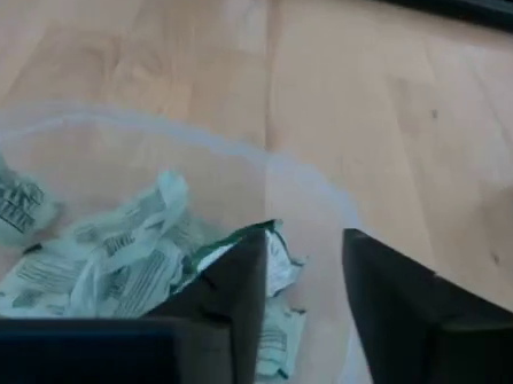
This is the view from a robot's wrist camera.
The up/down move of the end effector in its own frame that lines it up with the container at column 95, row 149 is 0.003 meters up.
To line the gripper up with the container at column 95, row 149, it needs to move 0.099 meters left.
